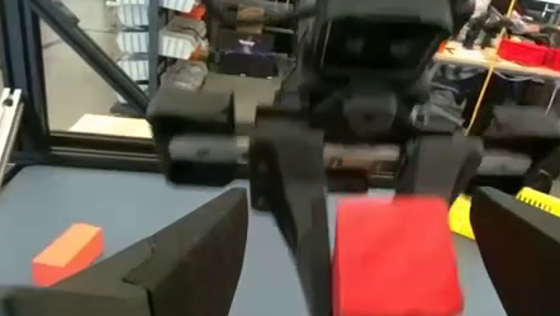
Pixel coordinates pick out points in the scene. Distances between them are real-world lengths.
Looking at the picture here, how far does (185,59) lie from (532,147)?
2639 millimetres

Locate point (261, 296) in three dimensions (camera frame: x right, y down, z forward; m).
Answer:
(-0.017, 0.133, 0.407)

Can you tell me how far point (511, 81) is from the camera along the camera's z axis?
3.008m

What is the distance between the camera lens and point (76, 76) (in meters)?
3.162

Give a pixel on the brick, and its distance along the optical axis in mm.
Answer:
[395,268], 99 mm

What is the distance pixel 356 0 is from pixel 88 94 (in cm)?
305.5

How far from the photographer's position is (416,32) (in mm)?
147

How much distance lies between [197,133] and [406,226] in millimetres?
108

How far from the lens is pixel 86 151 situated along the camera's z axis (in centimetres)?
59.4

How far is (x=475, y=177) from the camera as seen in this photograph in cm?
19.4

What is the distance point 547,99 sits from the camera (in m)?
2.996

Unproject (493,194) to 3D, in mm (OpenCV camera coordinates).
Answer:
(51, 9, 95)

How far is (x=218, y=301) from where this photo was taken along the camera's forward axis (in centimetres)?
8.7

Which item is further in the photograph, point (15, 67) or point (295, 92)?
point (15, 67)

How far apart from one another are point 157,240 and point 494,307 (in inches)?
17.67

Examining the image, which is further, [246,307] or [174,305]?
[246,307]

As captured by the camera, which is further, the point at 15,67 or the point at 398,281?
the point at 15,67

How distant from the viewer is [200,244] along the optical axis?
7.6 centimetres
